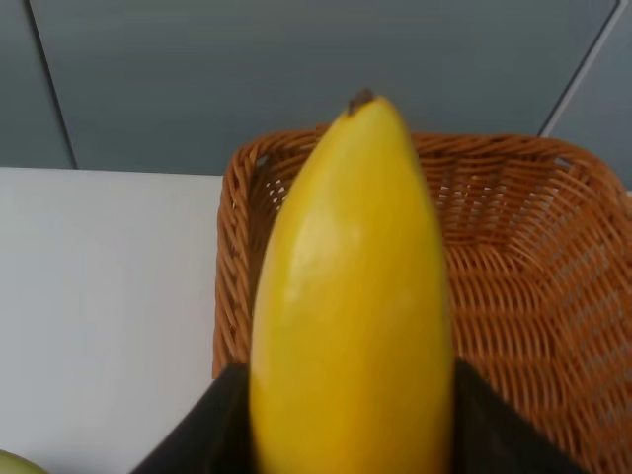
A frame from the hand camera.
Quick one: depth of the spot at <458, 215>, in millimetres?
323 millimetres.
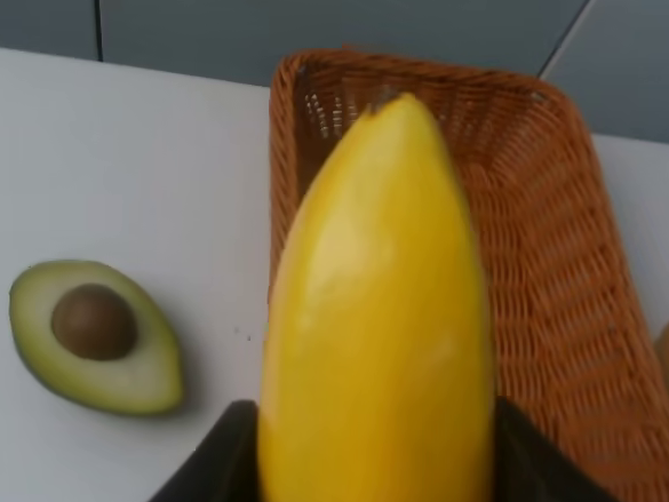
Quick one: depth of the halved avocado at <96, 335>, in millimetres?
320 millimetres.
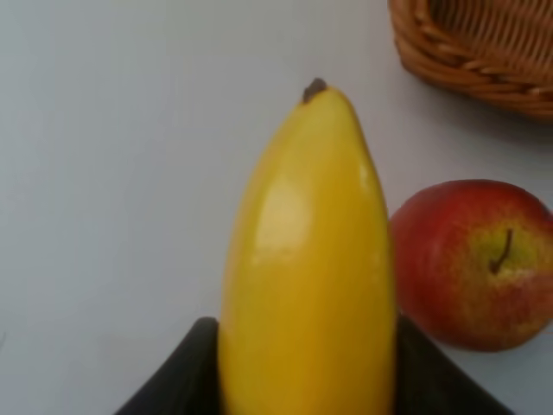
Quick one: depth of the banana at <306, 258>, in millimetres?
80 millimetres.
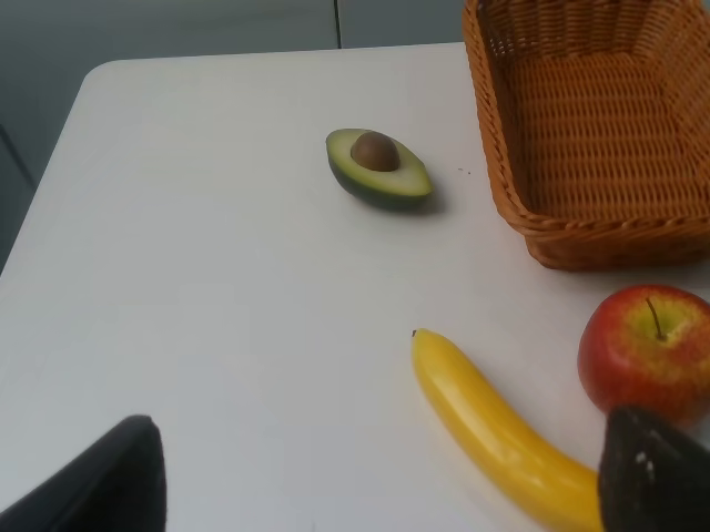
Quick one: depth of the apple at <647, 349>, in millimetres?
358 millimetres.
